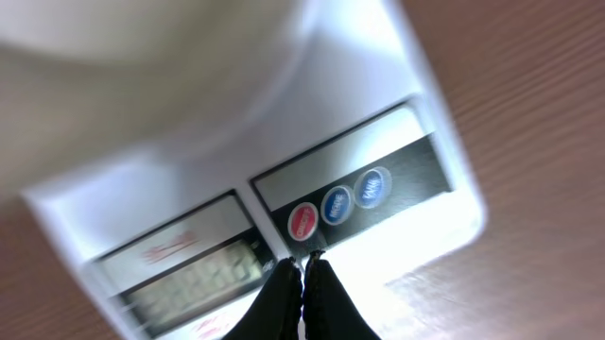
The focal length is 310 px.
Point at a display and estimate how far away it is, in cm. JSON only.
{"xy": [185, 292], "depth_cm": 12.3}
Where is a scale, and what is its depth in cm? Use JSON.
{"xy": [341, 178], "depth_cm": 11.6}
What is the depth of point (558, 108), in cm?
12.6
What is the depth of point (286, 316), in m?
0.069
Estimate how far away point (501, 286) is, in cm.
13.4
